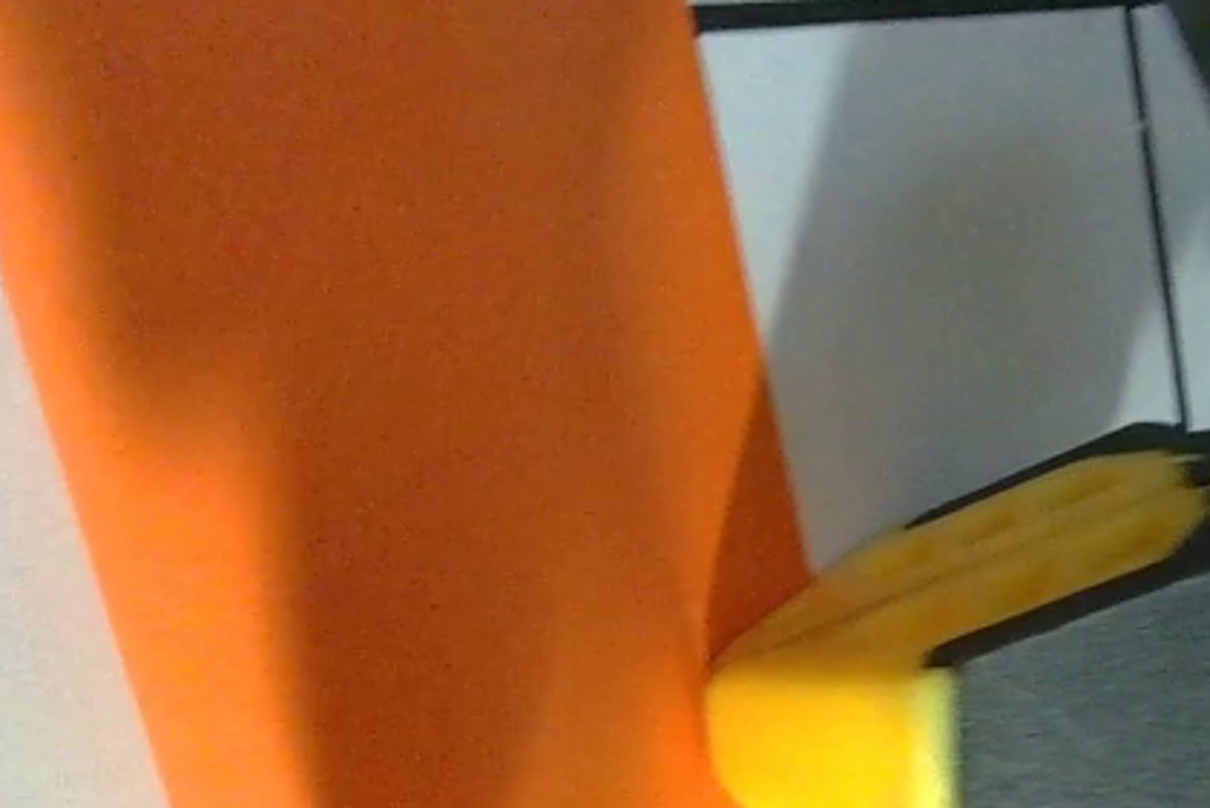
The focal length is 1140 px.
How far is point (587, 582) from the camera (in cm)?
13.4
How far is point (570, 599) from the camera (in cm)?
13.2
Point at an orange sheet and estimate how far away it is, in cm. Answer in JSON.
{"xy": [329, 107], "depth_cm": 11.3}
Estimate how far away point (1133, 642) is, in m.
0.108
